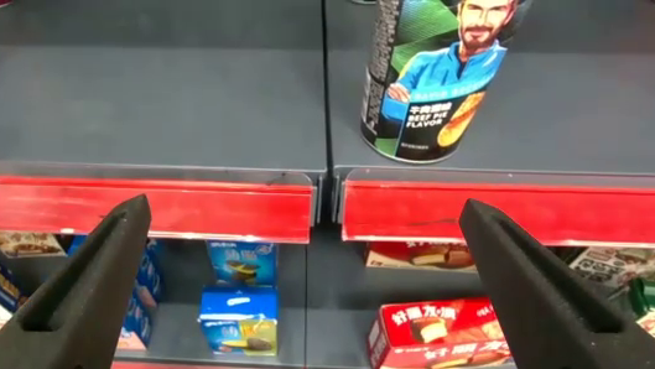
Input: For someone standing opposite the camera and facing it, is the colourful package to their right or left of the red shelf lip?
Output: right
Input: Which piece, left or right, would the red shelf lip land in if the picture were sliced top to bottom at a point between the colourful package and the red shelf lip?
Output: right
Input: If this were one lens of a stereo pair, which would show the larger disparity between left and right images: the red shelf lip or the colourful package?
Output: the red shelf lip
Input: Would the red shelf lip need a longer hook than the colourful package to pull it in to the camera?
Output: no
